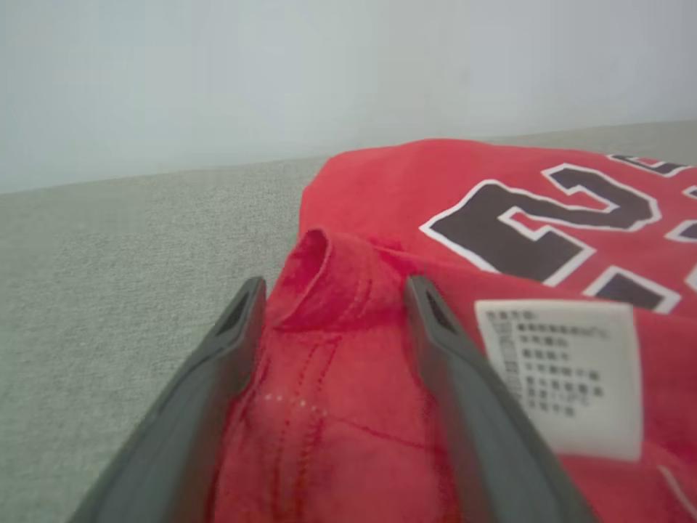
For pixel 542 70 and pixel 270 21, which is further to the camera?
pixel 542 70

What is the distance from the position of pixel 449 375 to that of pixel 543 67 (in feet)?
1.45

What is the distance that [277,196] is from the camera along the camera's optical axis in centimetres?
20.3

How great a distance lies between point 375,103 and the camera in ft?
1.28

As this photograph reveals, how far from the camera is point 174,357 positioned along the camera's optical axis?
12.0cm

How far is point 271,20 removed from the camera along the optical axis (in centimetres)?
32.8

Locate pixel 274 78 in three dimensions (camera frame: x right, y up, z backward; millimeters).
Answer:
(-74, 184, -358)

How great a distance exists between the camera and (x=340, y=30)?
344mm

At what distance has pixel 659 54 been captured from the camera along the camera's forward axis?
0.41 meters

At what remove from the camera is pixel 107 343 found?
0.12 meters

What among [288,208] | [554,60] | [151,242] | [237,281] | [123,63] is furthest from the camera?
[554,60]

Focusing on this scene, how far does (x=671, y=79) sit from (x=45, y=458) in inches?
25.32

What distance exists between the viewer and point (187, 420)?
0.06m

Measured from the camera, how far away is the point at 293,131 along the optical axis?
395mm

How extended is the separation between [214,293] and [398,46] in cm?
33.2

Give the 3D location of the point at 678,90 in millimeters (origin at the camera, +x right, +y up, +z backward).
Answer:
(405, 210, -437)

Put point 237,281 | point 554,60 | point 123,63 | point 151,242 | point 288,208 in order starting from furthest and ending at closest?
1. point 554,60
2. point 123,63
3. point 288,208
4. point 151,242
5. point 237,281

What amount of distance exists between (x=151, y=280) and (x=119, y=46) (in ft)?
0.97

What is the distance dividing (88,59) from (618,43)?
547 mm

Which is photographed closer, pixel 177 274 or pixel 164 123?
pixel 177 274

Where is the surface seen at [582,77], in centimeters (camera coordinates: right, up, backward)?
(26.6, 20.9, -41.1)

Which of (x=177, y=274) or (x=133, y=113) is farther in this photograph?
(x=133, y=113)

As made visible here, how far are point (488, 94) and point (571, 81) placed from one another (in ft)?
0.32
